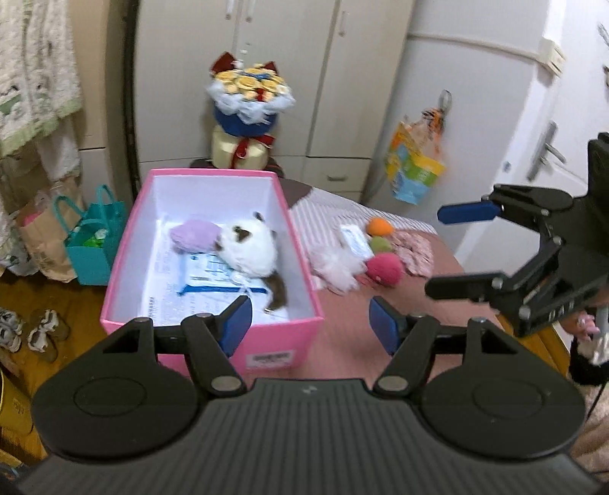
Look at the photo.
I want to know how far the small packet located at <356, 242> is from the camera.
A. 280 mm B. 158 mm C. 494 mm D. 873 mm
C. 494 mm
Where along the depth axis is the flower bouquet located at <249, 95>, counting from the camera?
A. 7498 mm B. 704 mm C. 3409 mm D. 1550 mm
B. 704 mm
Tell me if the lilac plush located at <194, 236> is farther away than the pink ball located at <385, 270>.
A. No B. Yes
A. No
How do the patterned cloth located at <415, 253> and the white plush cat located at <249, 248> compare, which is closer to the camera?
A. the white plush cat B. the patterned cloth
A. the white plush cat
